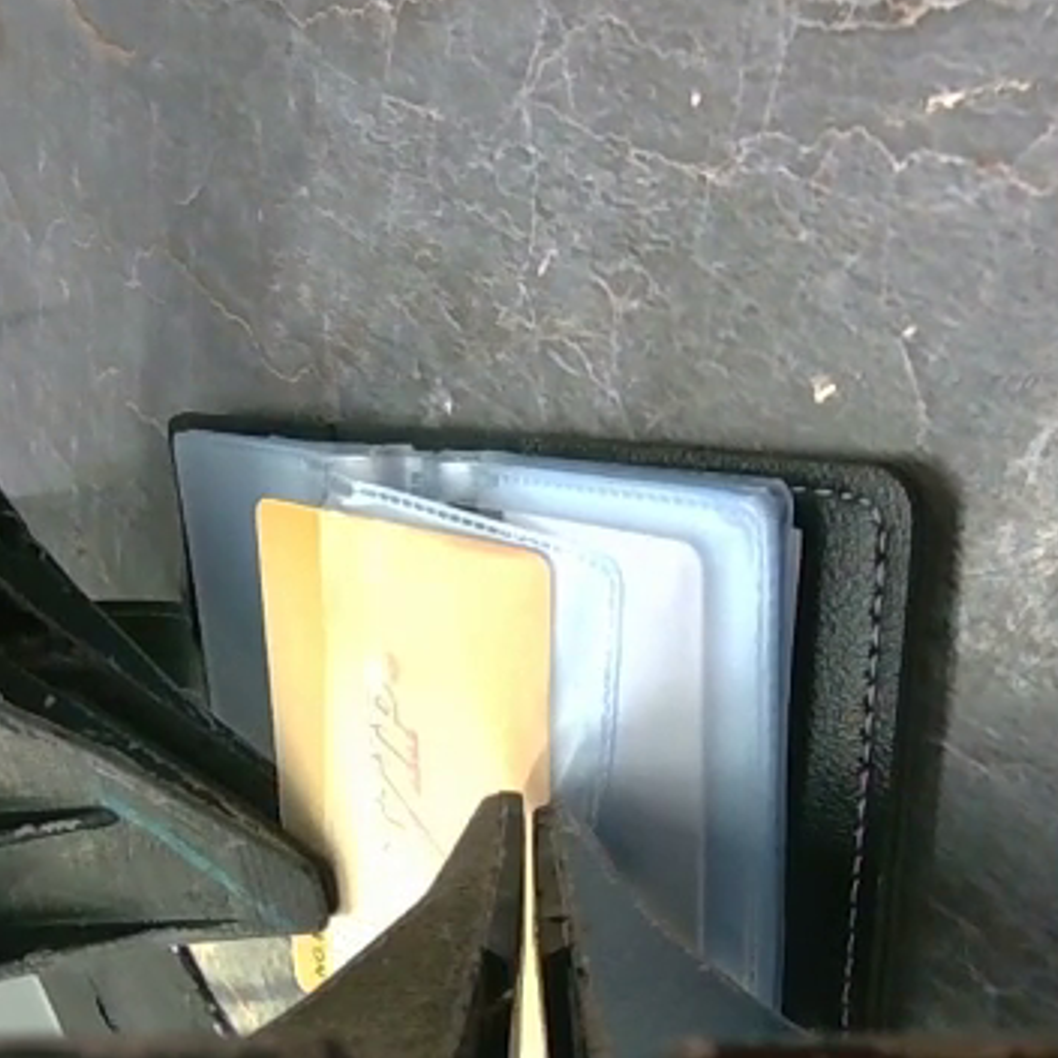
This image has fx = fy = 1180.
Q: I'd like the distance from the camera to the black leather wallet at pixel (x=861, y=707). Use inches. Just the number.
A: 4.7
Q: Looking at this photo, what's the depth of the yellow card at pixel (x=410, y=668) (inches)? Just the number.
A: 6.4
